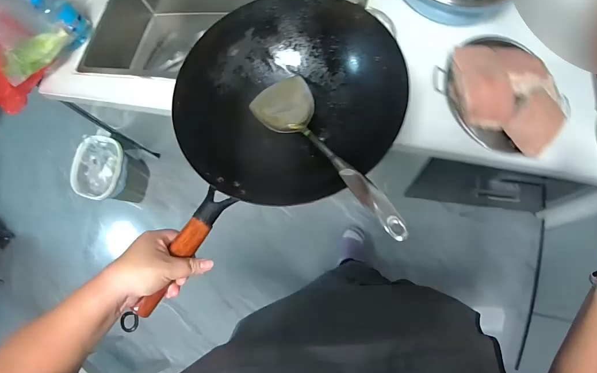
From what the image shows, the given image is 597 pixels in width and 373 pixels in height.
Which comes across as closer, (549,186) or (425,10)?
(425,10)

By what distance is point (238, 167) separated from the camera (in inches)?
19.88

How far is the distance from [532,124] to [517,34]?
268 millimetres

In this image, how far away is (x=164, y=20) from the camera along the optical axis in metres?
1.192

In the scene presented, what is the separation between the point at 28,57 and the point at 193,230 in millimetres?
801

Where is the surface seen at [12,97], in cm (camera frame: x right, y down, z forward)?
(-84.8, -24.1, 77.1)

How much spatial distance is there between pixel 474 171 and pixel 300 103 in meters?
0.823

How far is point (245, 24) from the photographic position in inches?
21.29

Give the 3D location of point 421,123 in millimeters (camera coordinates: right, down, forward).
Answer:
(271, -132, 735)

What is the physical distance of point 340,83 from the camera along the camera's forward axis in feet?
1.807

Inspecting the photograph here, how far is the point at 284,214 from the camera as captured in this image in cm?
146.5

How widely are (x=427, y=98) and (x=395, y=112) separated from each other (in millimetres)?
364

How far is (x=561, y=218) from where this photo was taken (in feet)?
3.908

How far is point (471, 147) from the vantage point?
654 mm

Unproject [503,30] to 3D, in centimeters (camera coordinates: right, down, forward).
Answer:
(49.4, -35.0, 67.4)

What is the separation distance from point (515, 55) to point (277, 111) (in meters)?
0.495

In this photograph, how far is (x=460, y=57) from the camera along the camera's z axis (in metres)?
0.599

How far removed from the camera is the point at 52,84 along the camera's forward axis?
87.8 cm

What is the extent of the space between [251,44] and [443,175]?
856 millimetres
